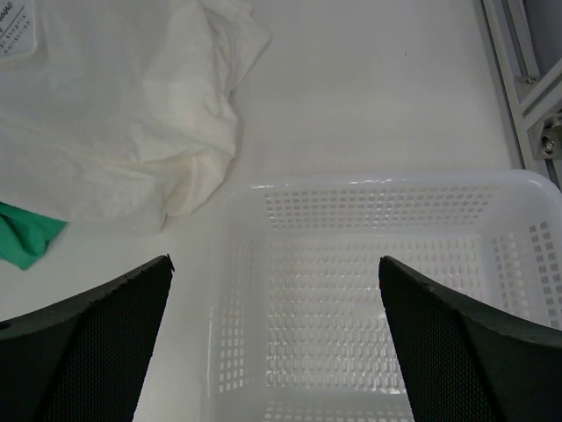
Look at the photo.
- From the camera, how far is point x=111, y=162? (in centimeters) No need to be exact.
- Estimated at 41 cm.
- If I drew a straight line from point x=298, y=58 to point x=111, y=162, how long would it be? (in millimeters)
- About 321 mm.
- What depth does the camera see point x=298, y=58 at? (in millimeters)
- Somewhere near 540 mm.
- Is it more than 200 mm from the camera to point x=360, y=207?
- yes
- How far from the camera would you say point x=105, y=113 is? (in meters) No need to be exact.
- I'd estimate 0.43 m.
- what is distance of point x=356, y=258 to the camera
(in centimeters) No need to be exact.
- It's roughly 43 cm from the lens.
